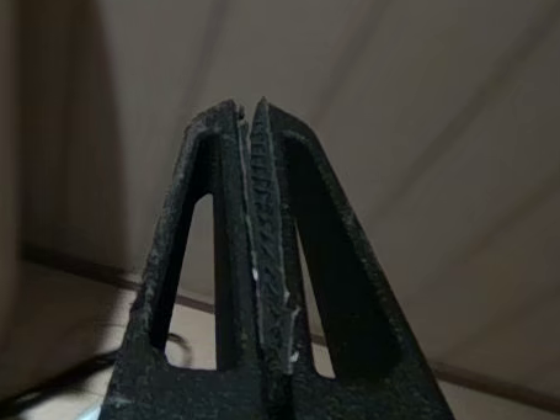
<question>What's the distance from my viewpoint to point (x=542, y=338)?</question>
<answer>107.1 cm</answer>
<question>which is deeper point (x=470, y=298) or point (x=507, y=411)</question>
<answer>Point (x=507, y=411)</answer>
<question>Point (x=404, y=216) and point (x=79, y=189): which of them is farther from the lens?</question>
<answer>Point (x=79, y=189)</answer>
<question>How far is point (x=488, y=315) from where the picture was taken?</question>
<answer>105.2 cm</answer>
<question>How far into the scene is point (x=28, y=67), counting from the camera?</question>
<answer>80.3 cm</answer>
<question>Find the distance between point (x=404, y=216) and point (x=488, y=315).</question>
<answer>24.2 cm</answer>
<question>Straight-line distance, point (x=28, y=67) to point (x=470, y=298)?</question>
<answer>60.3 cm</answer>
